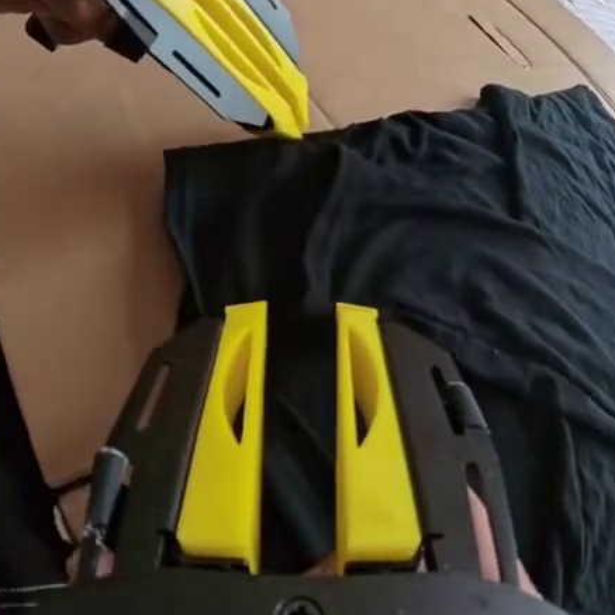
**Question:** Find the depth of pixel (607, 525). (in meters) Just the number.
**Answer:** 0.222

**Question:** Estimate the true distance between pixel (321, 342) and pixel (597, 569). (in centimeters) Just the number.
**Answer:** 27.2

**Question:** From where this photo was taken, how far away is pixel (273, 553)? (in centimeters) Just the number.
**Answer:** 19.4

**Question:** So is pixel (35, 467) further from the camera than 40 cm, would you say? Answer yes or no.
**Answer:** No

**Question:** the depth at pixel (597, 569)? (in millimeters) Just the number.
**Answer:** 208

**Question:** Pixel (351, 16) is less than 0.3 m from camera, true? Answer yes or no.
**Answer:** No

